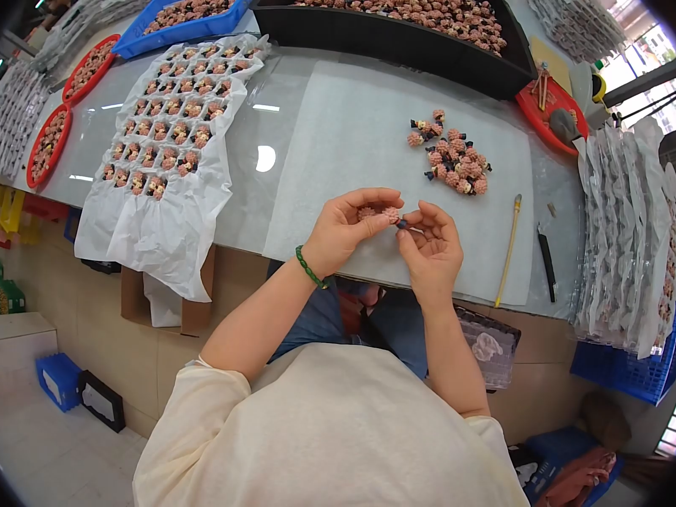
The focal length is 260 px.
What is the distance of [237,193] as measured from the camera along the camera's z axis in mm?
337

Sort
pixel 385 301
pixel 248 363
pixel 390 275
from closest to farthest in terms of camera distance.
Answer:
pixel 248 363, pixel 390 275, pixel 385 301

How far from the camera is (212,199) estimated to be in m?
0.310

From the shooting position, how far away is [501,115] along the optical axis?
353mm

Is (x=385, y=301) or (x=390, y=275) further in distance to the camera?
(x=385, y=301)

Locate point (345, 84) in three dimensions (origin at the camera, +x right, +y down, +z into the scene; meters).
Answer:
(0.013, -0.267, 0.348)

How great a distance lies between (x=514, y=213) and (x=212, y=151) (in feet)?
1.480

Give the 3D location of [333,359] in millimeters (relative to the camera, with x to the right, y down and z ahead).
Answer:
(-5, 138, 320)

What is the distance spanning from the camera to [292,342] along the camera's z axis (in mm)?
470

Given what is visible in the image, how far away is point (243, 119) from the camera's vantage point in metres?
0.340

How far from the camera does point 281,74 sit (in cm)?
34.7

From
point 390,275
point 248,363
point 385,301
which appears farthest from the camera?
point 385,301

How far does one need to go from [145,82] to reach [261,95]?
0.843 feet

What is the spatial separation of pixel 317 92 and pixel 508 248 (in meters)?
0.373

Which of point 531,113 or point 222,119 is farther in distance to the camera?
point 531,113

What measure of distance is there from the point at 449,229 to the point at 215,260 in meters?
0.986

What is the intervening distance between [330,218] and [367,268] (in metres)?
0.090

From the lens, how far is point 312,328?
480 mm

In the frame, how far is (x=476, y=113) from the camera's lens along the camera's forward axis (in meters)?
0.353

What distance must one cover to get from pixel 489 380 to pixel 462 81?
1.058 metres

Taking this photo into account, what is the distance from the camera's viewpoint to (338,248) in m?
0.268

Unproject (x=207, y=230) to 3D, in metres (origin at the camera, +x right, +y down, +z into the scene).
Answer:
(-0.157, -0.027, 0.285)

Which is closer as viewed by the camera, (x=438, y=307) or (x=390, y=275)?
(x=438, y=307)
